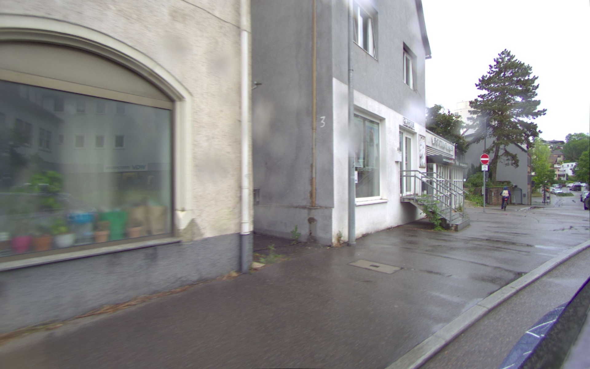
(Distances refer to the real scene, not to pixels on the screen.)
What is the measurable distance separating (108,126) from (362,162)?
694 cm

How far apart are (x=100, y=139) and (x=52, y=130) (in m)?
0.55

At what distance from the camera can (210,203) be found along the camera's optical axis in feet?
14.2

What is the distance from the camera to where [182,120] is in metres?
4.08

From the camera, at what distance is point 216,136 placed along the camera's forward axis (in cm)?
444

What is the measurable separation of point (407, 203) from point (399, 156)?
182 centimetres

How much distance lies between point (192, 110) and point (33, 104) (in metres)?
1.68

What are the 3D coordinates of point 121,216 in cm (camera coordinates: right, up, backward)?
(-207, -42, -372)

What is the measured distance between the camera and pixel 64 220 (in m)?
3.37

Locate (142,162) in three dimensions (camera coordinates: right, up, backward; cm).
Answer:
(-188, 23, -387)

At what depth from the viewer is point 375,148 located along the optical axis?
9.08 meters

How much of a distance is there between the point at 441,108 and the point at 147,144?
44.7m

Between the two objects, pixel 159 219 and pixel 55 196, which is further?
pixel 159 219

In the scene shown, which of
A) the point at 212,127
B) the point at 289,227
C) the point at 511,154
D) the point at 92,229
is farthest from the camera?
the point at 511,154

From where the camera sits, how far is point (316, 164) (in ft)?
22.8

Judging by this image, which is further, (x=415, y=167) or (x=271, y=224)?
(x=415, y=167)

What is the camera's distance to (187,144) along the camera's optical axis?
4.12 meters

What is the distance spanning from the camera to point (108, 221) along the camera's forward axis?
11.7 ft

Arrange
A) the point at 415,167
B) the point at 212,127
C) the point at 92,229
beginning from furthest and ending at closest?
the point at 415,167
the point at 212,127
the point at 92,229

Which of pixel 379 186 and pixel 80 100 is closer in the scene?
pixel 80 100

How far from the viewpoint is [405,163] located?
11049mm

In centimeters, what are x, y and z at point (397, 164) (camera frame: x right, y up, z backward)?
(345, 50, -989)

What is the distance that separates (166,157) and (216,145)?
705mm
